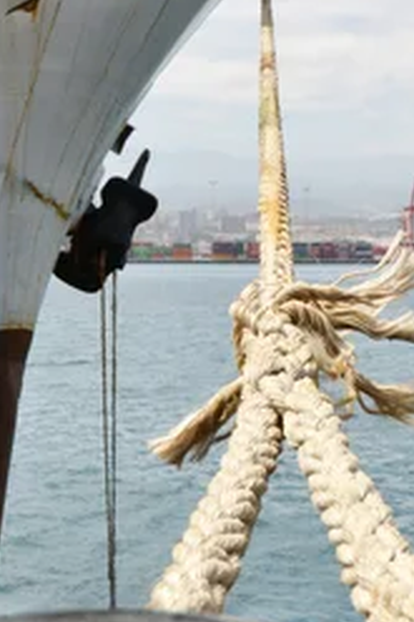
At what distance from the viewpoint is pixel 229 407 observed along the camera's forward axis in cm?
780

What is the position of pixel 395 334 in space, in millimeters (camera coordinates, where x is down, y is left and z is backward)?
(145, -1143, -7889)

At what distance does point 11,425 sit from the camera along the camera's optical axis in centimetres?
766

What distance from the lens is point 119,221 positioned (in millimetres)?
9066

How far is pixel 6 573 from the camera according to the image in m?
15.0

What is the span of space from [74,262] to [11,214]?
5.71 ft

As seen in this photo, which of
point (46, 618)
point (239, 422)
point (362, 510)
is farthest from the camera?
point (239, 422)

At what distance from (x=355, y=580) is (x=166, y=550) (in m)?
11.5

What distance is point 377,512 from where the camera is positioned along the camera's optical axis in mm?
5387

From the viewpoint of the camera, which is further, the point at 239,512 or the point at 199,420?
the point at 199,420

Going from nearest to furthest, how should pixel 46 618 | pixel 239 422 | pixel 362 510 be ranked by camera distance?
pixel 46 618 < pixel 362 510 < pixel 239 422

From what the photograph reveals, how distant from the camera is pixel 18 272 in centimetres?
753

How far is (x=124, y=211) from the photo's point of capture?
29.8 feet

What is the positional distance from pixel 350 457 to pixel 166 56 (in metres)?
3.37

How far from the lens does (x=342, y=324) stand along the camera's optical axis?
7837mm

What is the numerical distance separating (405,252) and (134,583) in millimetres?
7182

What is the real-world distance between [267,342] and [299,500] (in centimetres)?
1238

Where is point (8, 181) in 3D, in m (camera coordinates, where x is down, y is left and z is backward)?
(-0.73, 1.11, -7.35)

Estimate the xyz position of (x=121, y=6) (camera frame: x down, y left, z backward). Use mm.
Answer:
(-1739, 487, -7399)

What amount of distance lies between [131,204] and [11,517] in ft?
33.8

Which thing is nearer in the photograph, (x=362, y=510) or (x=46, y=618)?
(x=46, y=618)

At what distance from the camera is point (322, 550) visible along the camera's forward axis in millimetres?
16215

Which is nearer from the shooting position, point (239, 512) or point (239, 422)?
point (239, 512)
